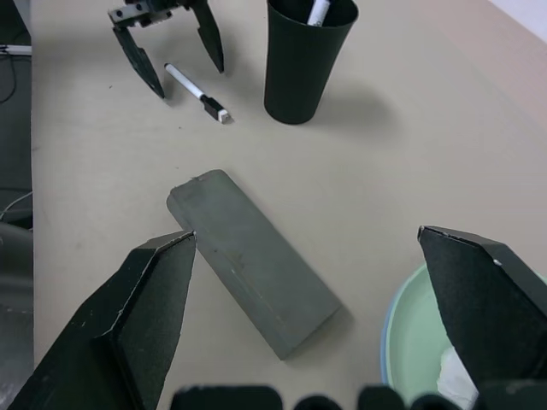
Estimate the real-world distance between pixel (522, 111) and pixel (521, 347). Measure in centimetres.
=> 51.0
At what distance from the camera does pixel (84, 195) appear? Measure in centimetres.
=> 29.5
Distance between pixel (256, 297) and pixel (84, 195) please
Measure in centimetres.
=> 18.2
